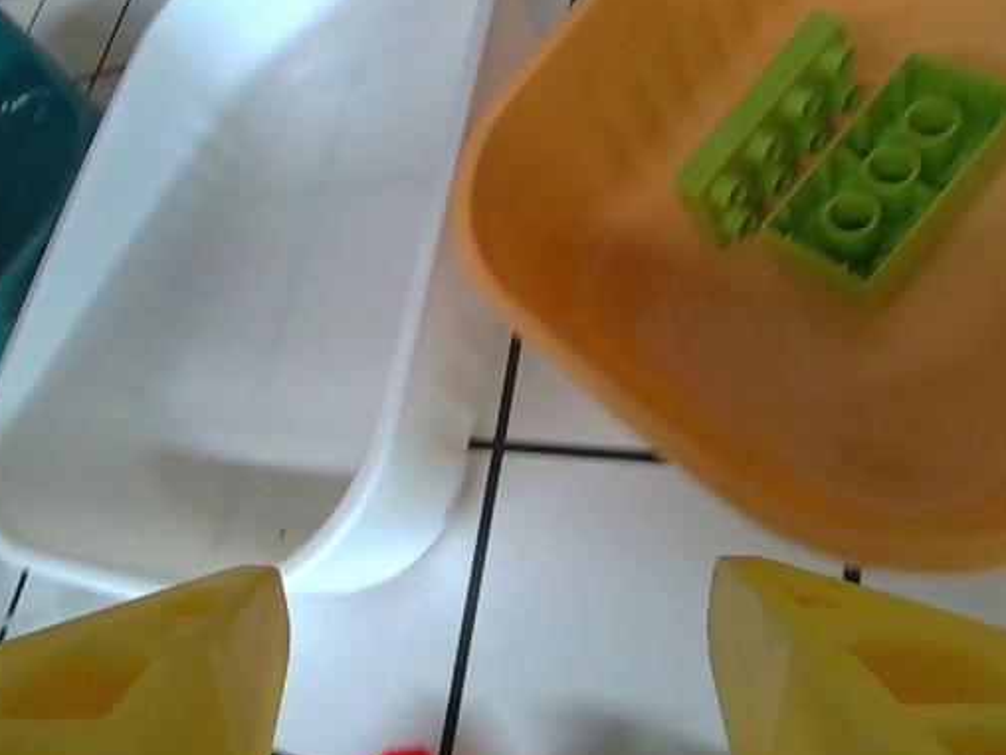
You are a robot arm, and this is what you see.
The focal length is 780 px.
- If you ran np.flipud on the photo, which side would the lime green lego at (894,183) appear on, left or right?
- right
- Suppose a toy car drives from the lime green lego at (894,183) straight to the photo's left side. Does it have to cross the middle of the photo?
- yes
